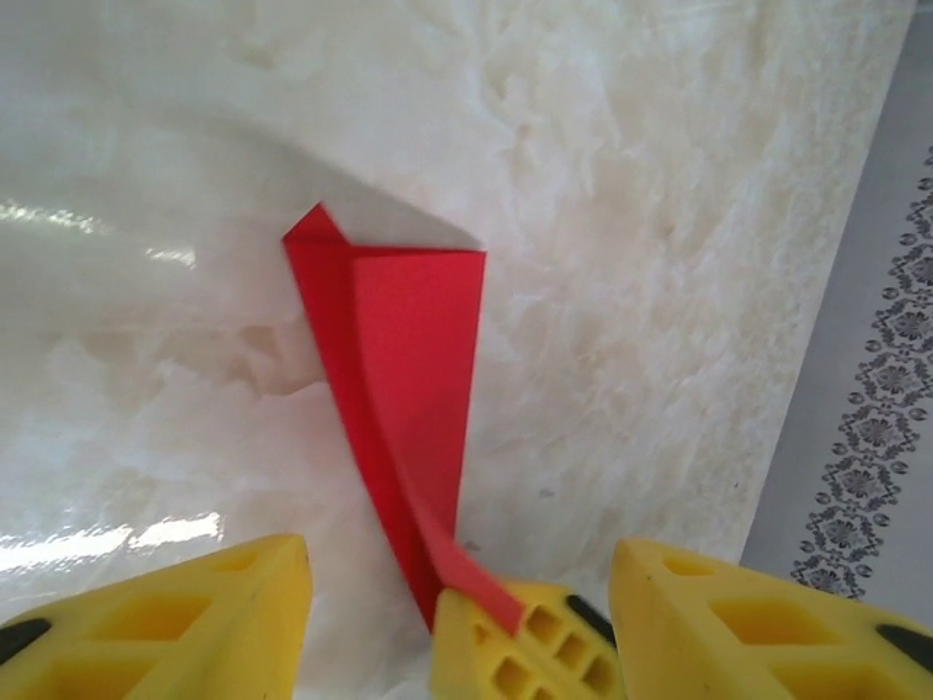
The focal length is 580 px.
So how far away from us is the paper at pixel <401, 350> in this picture, in cm? 18.8
Q: lateral offset of the paper at pixel <401, 350> from the end effector's fingertips. Give it in cm. Positive means left. 2.0
